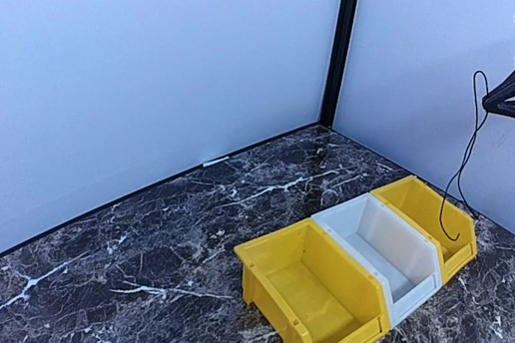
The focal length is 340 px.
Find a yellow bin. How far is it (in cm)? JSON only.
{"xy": [318, 297], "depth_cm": 45.4}
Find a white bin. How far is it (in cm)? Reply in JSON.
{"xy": [398, 256], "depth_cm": 50.1}
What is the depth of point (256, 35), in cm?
63.2
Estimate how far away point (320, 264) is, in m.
0.461
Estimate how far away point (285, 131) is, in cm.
86.3
